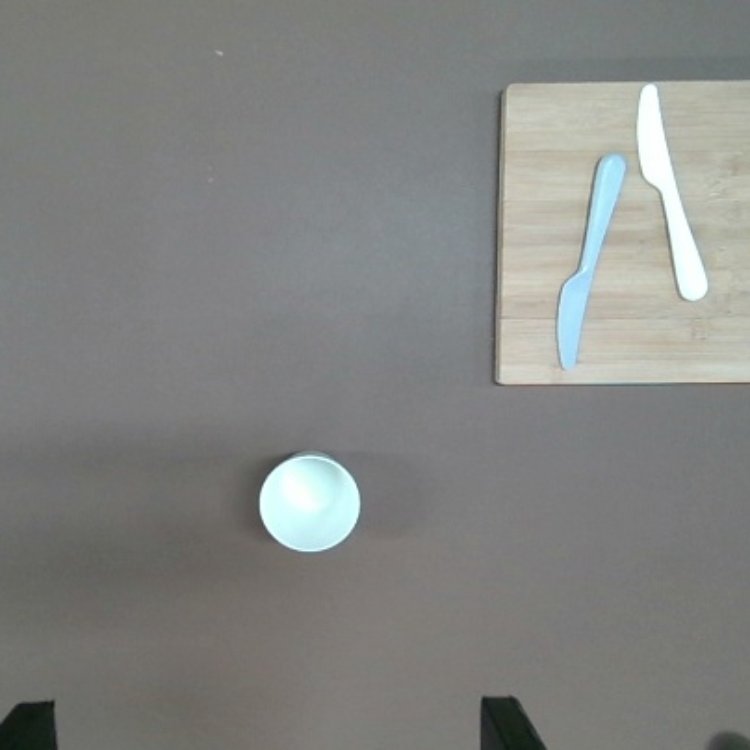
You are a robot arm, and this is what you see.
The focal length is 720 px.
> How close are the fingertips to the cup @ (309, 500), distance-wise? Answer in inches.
about 17.4 in
